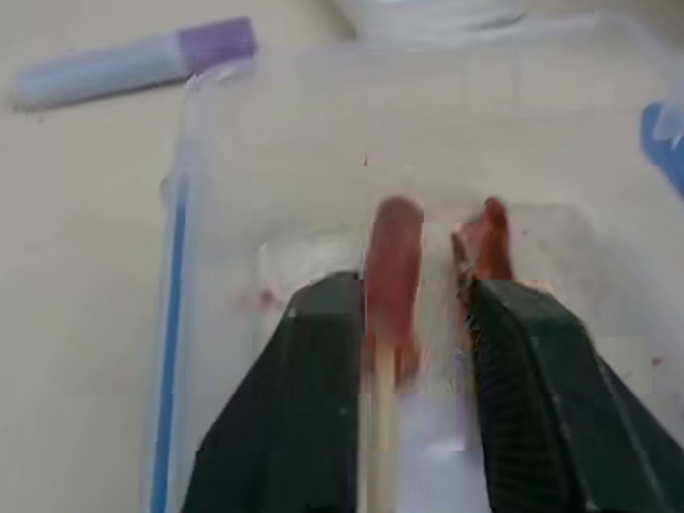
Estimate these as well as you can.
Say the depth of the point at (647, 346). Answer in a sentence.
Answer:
The range from the camera to the point at (647, 346) is 19.1 cm.
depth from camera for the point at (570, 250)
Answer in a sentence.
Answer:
Seen from the camera, the point at (570, 250) lies at a depth of 21.9 cm.
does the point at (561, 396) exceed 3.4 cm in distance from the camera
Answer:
Yes.
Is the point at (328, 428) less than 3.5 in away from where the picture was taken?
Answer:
Yes.
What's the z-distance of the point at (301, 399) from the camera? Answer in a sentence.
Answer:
The camera sees the point at (301, 399) at a depth of 6.6 cm.
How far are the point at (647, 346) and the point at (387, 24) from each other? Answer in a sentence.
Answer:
The real-world distance between the point at (647, 346) and the point at (387, 24) is approximately 18.1 cm.
